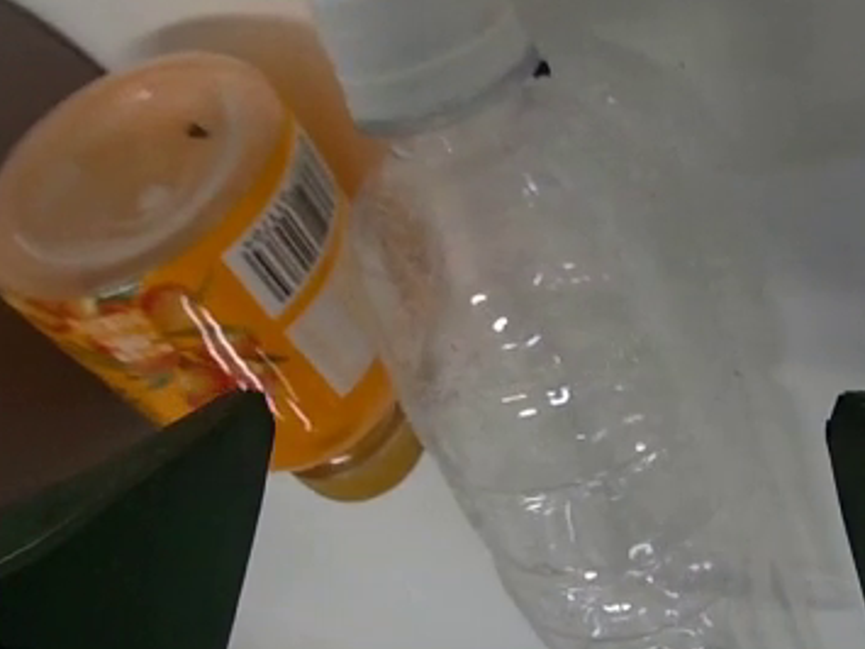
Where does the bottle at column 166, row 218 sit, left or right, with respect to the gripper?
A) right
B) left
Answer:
B
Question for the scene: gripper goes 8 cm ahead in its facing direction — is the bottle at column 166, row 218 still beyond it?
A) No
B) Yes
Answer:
A
